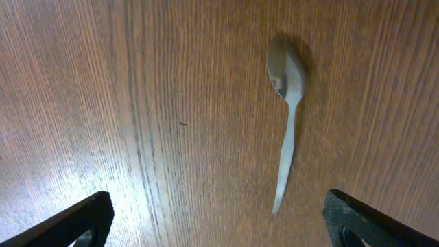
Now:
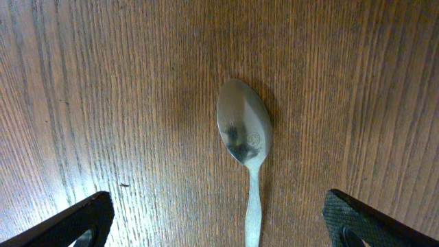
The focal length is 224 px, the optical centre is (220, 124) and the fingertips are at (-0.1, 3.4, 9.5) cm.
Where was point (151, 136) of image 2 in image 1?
[208, 82]
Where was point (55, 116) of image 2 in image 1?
[133, 65]
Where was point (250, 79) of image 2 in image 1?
[291, 36]
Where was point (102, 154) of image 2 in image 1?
[167, 97]
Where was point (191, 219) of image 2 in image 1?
[233, 153]
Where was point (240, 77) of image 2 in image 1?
[284, 34]
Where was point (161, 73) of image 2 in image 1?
[221, 30]
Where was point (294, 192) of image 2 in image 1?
[319, 132]
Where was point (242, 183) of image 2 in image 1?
[278, 124]
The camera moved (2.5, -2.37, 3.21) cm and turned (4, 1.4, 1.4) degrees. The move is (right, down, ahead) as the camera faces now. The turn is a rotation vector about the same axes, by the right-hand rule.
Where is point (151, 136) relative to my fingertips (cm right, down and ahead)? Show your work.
In image 1: (208, 82)
Lens distortion: small
Corrected for the turn = (208, 82) rotated by (-4, -1.4, -1.4) degrees = (202, 98)
Shift in x = 202 − 151 = 51 px
Pixels from centre = 202 − 220 = -18 px
Depth = (focal length × move right − pixels from centre × move ahead) ÷ shift = (224 × 2.5 − (-18) × 3.21) ÷ 51 = (560 − (-57.78)) ÷ 51 = 617.78 ÷ 51 = 12.1 cm
Right of the camera = (x − centre x) × depth ÷ focal length = (151 − 220) × 12.1 ÷ 224 = -3.7 cm
Down from the camera = (y − centre y) × depth ÷ focal length = (136 − 124) × 12.1 ÷ 224 = 0.6 cm
Offset = (right, down, depth) − fingertips = (-3.7, 0.6, 12.1) − (-0.1, 3.4, 9.5) = (-3.6, -2.8, 2.6) cm
Between the fingers? no
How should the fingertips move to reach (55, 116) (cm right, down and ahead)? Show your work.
In image 1: (133, 65)
Lens distortion: small
Corrected for the turn = (133, 65) rotated by (-4, -1.4, -1.4) degrees = (127, 83)
Shift in x = 127 − 55 = 72 px
Pixels from centre = 127 − 220 = -93 px
Depth = (focal length × move right − pixels from centre × move ahead) ÷ shift = (224 × 2.5 − (-93) × 3.21) ÷ 72 = (560 − (-298.53)) ÷ 72 = 858.53 ÷ 72 = 11.9 cm
Right of the camera = (x − centre x) × depth ÷ focal length = (55 − 220) × 11.9 ÷ 224 = -8.8 cm
Down from the camera = (y − centre y) × depth ÷ focal length = (116 − 124) × 11.9 ÷ 224 = -0.4 cm
Offset = (right, down, depth) − fingertips = (-8.8, -0.4, 11.9) − (-0.1, 3.4, 9.5) = (-8.7, -3.8, 2.4) cm
Between the fingers? no
